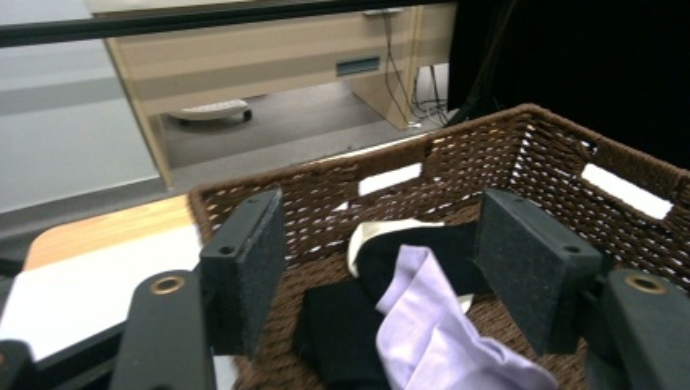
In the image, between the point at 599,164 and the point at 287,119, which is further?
the point at 287,119

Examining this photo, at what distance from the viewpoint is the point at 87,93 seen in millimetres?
1206

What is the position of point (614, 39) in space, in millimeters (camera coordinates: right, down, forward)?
(888, -514, 1157)

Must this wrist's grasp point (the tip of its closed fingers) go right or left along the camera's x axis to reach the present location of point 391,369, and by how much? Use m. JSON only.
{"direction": "right", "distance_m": 0.024}

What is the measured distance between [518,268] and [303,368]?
248 mm

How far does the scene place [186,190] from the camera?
1.50m

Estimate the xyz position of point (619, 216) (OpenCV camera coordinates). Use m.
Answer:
(0.274, 0.022, 0.350)

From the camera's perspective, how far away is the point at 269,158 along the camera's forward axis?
5.557 feet

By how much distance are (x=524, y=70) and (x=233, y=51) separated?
121.9 centimetres

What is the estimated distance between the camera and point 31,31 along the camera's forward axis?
29.89 inches

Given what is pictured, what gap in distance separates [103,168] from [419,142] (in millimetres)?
1440

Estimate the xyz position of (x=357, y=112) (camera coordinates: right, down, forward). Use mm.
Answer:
(68, -481, 2061)

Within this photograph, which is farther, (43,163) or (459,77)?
(459,77)

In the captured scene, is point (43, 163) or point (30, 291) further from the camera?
point (43, 163)

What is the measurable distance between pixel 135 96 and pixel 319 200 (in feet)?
4.11

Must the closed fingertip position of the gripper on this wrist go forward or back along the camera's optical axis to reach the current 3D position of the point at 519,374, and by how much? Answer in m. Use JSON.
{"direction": "forward", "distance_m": 0.121}

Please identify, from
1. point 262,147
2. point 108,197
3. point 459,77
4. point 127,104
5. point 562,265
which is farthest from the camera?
point 262,147

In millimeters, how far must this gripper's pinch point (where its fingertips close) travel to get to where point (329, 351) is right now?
197

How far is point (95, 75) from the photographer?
1188 mm

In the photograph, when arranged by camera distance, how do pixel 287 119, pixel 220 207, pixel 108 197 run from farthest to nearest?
pixel 287 119
pixel 108 197
pixel 220 207

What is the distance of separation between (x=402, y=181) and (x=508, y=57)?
136.2 cm

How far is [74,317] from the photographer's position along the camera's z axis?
33.5 centimetres

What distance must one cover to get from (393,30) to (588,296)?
166.4cm

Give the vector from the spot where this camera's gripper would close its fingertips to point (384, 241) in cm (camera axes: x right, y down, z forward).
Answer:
(3.1, 4.0, 24.7)

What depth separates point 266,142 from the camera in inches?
71.25

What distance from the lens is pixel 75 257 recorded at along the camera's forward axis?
0.39 meters

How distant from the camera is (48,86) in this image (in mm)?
1153
